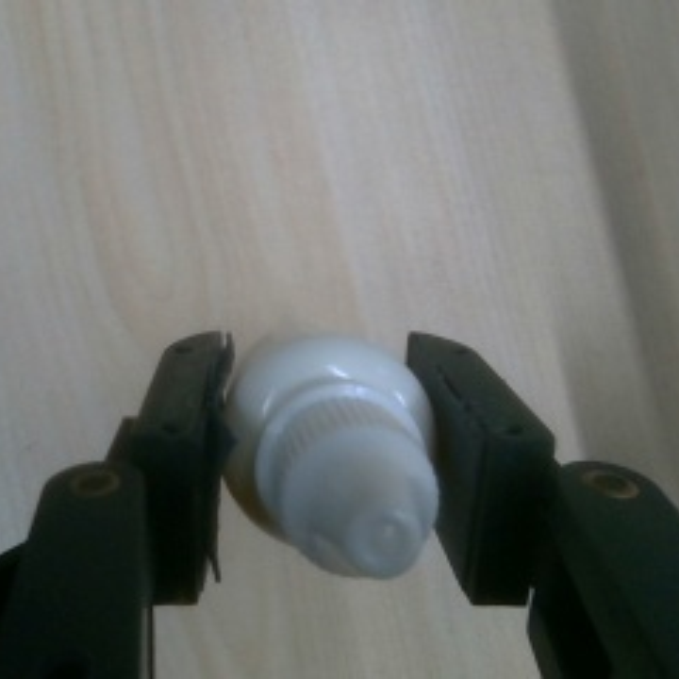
[request] Locate the wooden table with one point. If it isn't there, say "n/a".
[reply] (224, 171)
[request] Give the pixel coordinates of the ribbed cap. If it isn't there, say "n/a".
[reply] (332, 462)
